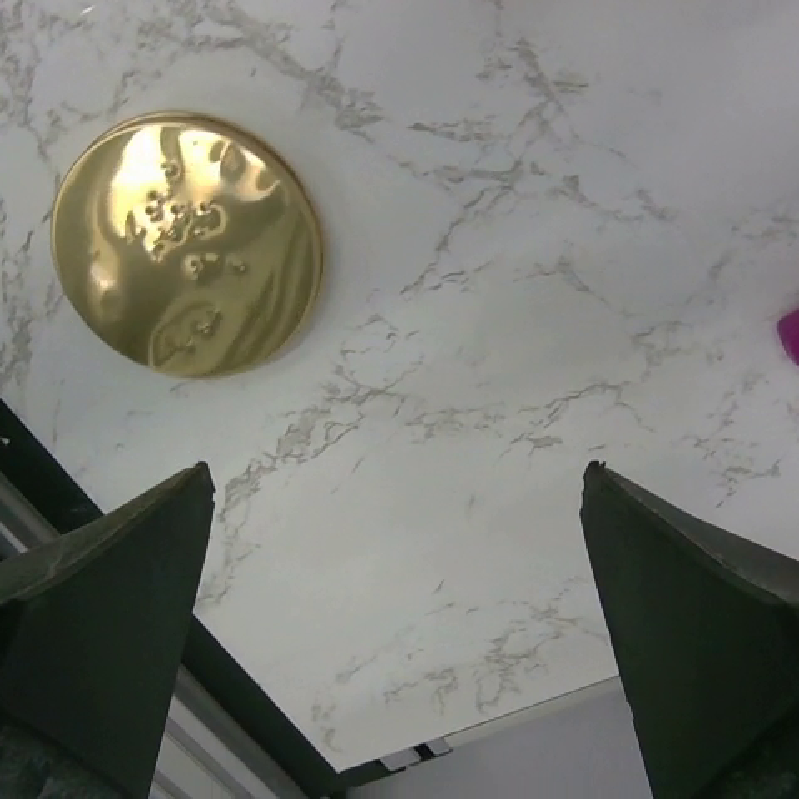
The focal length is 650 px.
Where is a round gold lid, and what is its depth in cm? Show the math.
Position in the image: (185, 233)
Endpoints: (90, 147), (284, 341)
Size in pixels = √((284 − 90)² + (341 − 147)²) = 274 px
Real size ≈ 8.2 cm
Distance from the camera = focal length × real size / size in pixels = 650 × 8.2 / 274 = 19.5 cm
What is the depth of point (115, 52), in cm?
18.6
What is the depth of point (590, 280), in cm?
22.5
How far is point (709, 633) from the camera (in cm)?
8.9
